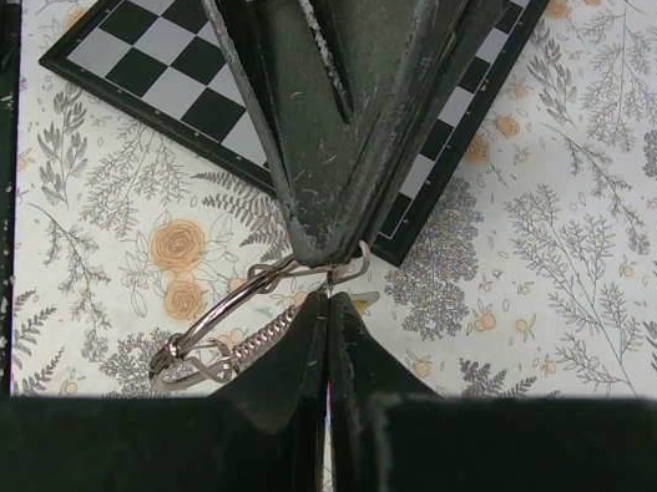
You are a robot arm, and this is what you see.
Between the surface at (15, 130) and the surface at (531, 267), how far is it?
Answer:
40.7 centimetres
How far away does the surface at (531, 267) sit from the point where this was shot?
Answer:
39.9 centimetres
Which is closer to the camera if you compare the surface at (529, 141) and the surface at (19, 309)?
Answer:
The surface at (19, 309)
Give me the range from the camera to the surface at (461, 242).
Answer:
40.2 centimetres
